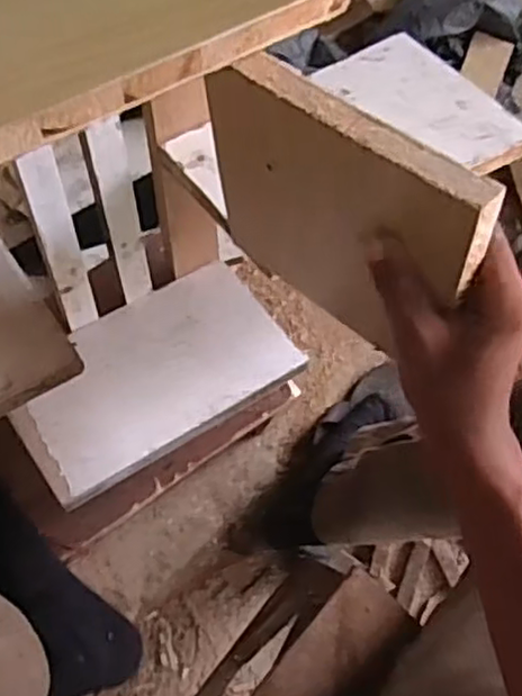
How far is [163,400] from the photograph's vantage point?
657mm

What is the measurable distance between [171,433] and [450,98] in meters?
0.37

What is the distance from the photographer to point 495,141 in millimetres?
612

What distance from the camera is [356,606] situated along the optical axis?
53.1 cm

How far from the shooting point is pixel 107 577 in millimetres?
897

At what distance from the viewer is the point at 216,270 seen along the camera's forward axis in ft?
2.34

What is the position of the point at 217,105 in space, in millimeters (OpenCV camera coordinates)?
(-25, -136, 431)

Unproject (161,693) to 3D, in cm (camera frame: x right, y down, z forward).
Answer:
(-12.4, 43.2, 89.1)

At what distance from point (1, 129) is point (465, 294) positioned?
238 mm

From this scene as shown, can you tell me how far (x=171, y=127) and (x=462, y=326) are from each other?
0.31 metres

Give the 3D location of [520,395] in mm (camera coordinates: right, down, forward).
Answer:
(201, 39, 574)

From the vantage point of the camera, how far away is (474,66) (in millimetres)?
1077

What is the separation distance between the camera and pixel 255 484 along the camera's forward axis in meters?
0.95

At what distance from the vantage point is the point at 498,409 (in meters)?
0.40

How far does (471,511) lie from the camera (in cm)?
39.6
